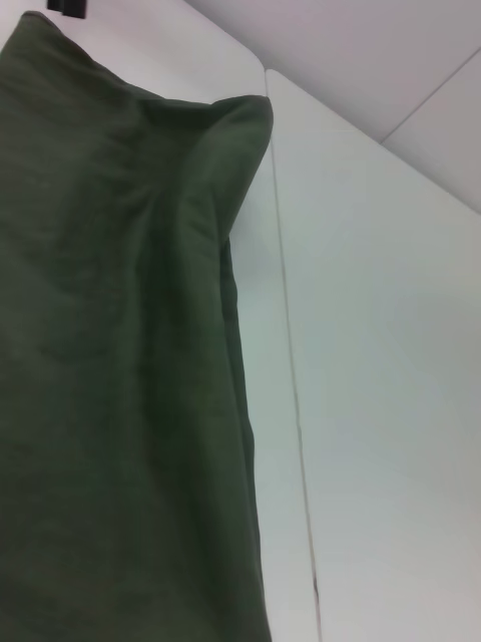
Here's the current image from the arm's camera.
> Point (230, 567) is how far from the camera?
31.4 cm
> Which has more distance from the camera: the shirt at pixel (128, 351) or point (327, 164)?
Point (327, 164)
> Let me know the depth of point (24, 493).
30.7 cm
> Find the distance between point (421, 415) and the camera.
58.2 cm
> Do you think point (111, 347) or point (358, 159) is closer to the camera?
Point (111, 347)
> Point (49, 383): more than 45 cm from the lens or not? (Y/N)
N
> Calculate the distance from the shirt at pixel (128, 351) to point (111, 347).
1.2 cm
